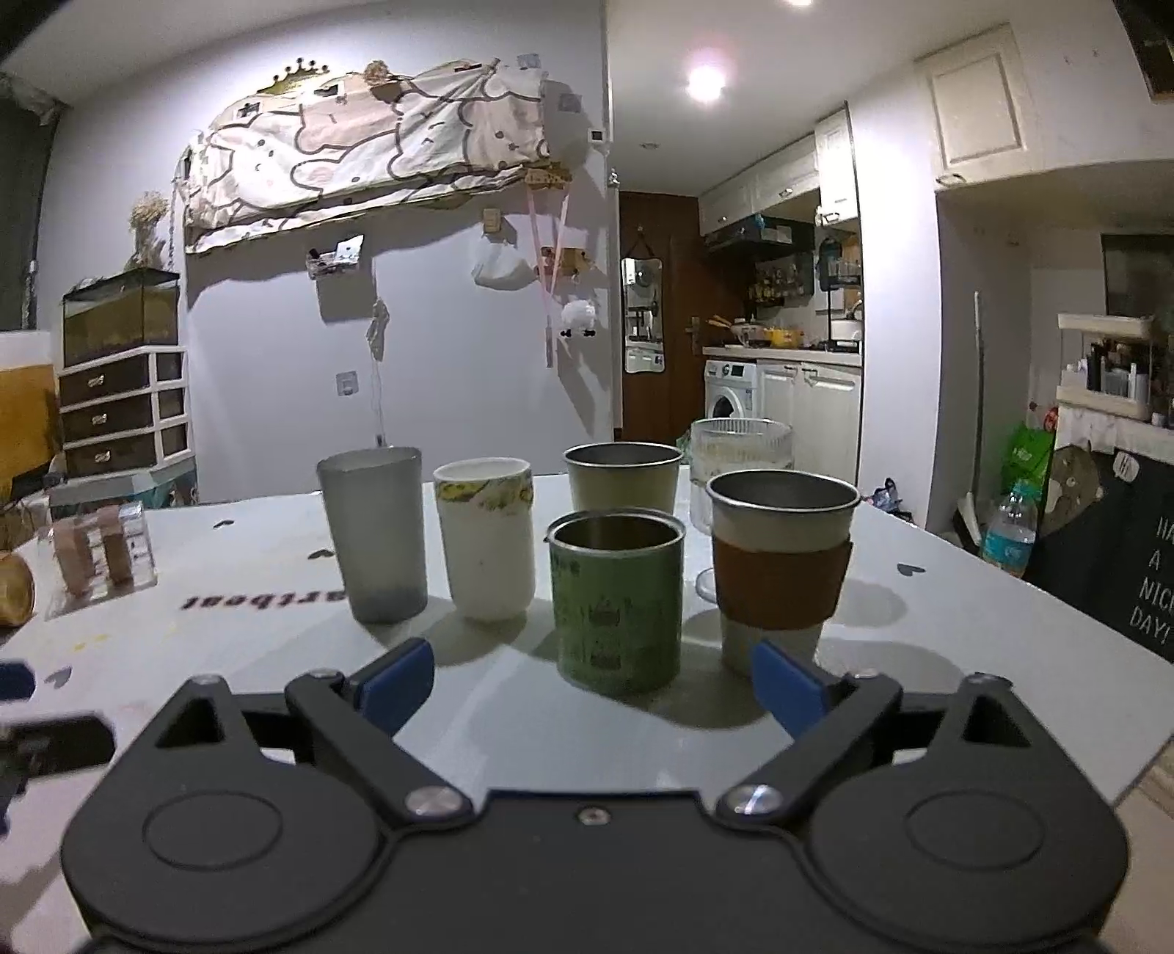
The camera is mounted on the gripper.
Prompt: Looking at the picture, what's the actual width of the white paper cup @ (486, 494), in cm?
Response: roughly 5.8 centimetres

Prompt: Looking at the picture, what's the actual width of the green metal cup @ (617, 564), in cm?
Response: roughly 6.7 centimetres

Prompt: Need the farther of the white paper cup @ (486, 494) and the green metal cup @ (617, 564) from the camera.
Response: It would be the white paper cup.

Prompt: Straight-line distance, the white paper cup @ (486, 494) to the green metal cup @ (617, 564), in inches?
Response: Somewhere around 4.1 inches.

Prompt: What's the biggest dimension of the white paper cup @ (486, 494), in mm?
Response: I'd say 109 millimetres.

